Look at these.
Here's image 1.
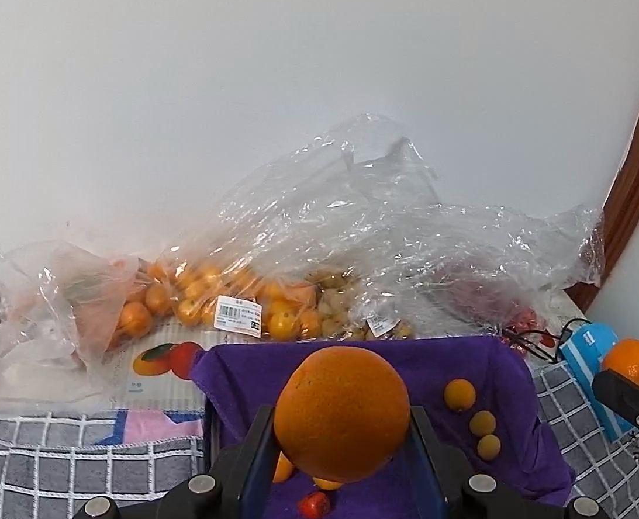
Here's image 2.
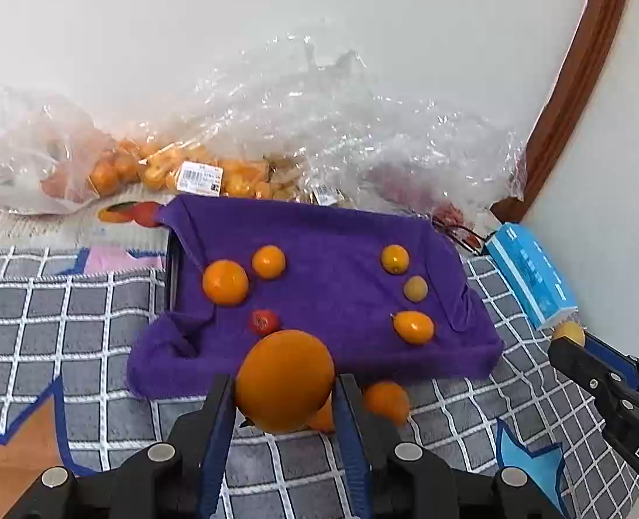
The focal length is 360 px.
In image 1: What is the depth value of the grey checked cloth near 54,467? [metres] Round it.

0.22

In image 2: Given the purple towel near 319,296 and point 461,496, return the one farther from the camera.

purple towel near 319,296

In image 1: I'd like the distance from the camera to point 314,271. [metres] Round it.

0.41

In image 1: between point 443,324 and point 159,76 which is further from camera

point 443,324

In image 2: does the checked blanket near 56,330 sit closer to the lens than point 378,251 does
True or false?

true

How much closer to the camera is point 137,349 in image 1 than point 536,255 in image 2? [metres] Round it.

0.11

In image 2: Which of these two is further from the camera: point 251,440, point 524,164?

point 524,164

